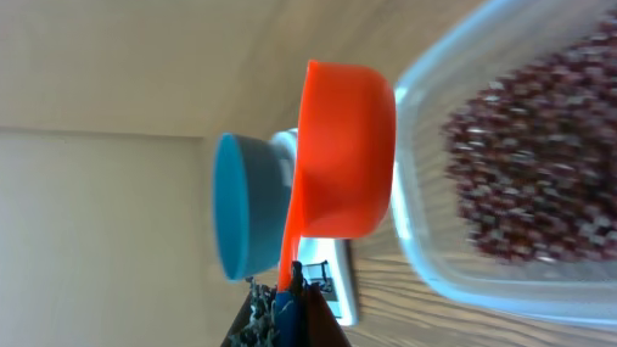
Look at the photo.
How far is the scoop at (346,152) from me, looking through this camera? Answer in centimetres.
approx. 11.5 centimetres
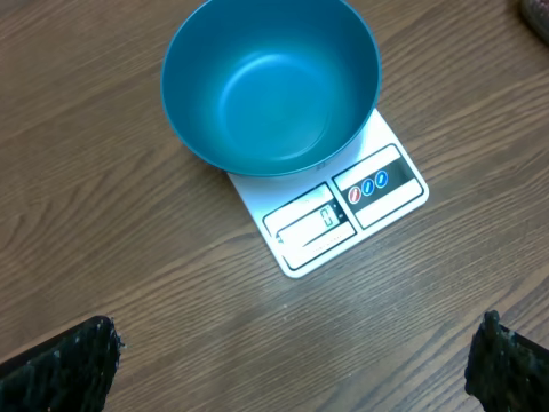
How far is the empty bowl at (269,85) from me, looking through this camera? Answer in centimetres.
approx. 34.7 centimetres
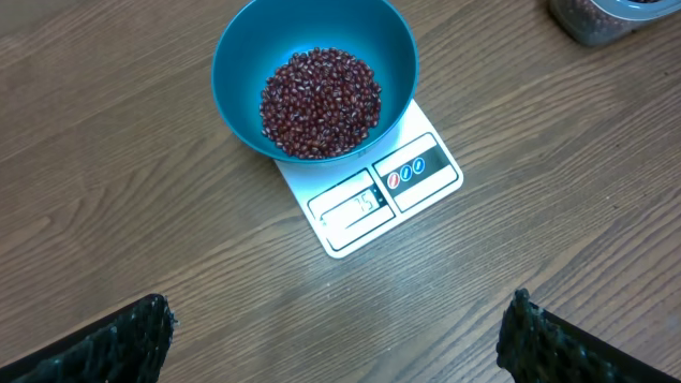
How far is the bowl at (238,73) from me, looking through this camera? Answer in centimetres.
approx. 31.5 centimetres
